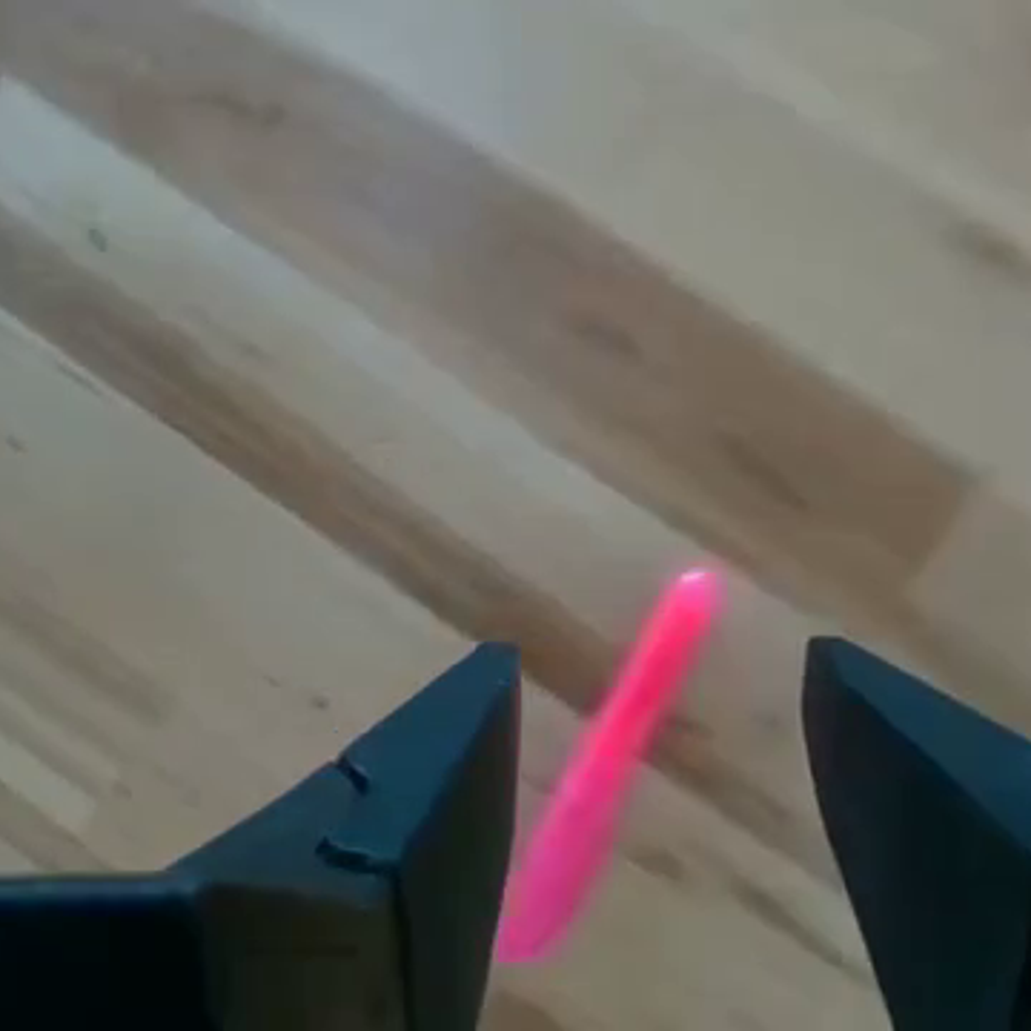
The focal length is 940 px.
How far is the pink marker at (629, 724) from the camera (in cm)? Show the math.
Real size ≈ 9.1 cm
Endpoints: (512, 960), (706, 571)
Size in the image = √((706 − 512)² + (960 − 571)²) = 435 px
Distance from the camera = focal length × real size ÷ size in the image = 940 × 9.1 ÷ 435 = 19.7 cm
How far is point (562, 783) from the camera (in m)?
0.19
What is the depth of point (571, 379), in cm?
19.6
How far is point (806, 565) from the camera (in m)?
0.19
